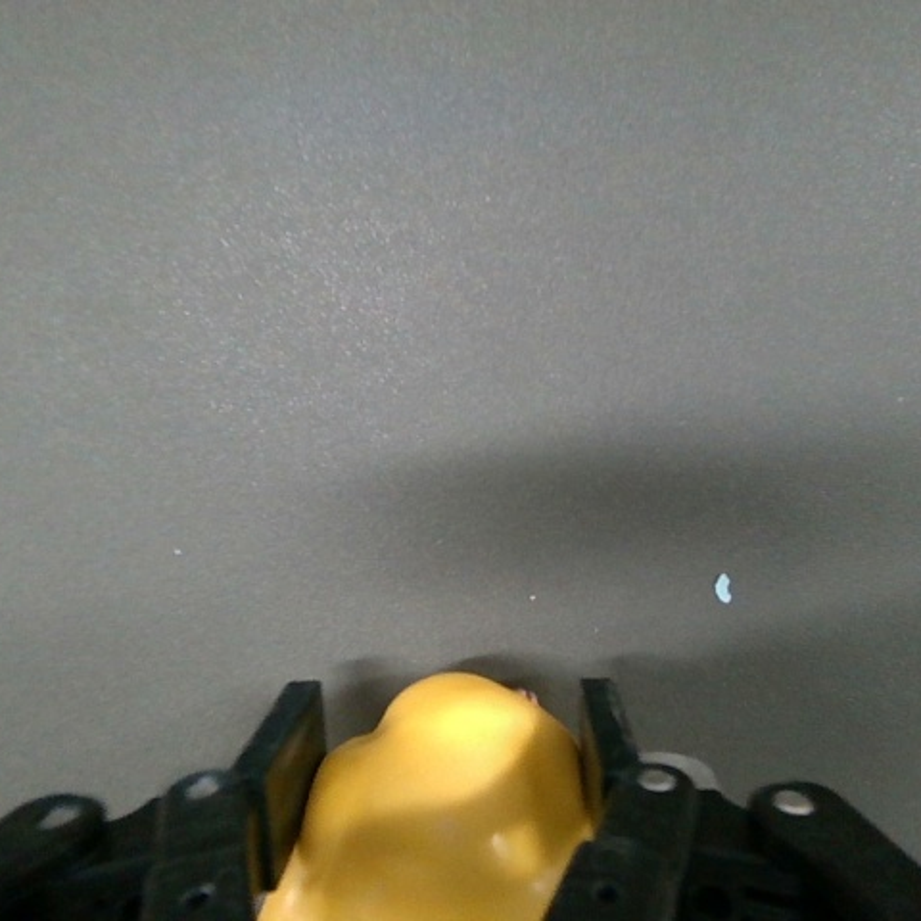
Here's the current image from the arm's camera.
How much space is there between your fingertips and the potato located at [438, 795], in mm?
31 millimetres
